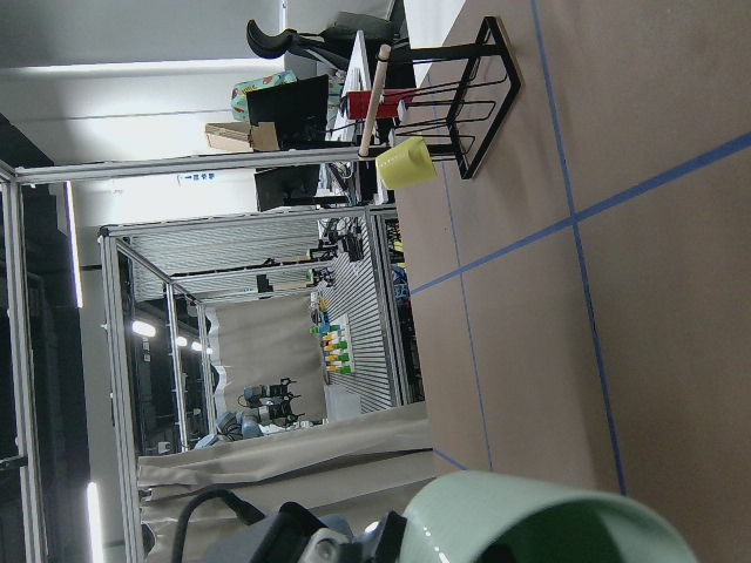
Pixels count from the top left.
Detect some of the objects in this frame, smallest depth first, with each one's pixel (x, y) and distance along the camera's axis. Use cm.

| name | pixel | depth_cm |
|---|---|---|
| yellow cup | [407, 163] | 83.3 |
| black metal rack | [469, 110] | 87.8 |

